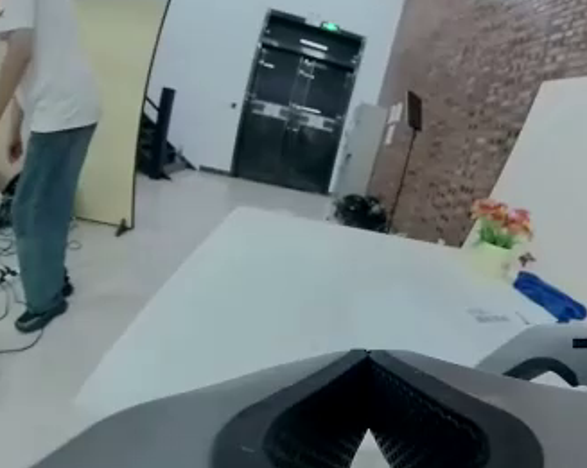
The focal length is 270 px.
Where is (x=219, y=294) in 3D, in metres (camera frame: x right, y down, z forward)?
(-0.095, 0.077, 0.351)

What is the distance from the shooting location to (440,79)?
2.475 metres

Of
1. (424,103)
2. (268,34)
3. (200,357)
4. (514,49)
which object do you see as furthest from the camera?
(268,34)

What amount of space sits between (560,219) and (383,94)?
4536mm

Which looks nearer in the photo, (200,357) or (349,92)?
(200,357)

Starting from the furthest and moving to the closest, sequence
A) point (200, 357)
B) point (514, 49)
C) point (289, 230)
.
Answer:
point (514, 49) > point (289, 230) > point (200, 357)

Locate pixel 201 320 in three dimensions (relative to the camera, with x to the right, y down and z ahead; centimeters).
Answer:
(-10.2, 9.4, 29.8)

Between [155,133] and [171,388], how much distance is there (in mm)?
4307

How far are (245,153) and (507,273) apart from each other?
5240 mm

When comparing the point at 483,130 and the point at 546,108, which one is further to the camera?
the point at 483,130

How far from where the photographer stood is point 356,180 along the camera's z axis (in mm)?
4483

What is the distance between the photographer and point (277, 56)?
15.200 feet

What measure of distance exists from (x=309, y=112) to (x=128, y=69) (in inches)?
148.85

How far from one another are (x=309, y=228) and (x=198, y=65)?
5279 mm

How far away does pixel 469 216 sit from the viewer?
181.9 cm

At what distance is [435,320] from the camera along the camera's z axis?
35.9cm

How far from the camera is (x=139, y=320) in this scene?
0.897ft

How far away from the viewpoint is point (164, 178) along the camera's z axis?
13.691ft

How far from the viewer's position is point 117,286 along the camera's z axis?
162.0 cm

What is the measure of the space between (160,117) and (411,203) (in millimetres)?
3600

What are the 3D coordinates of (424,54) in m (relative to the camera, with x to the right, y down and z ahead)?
(1.667, -2.473, 2.947)

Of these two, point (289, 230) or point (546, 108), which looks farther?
point (546, 108)

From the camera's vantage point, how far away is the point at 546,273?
84.4 centimetres
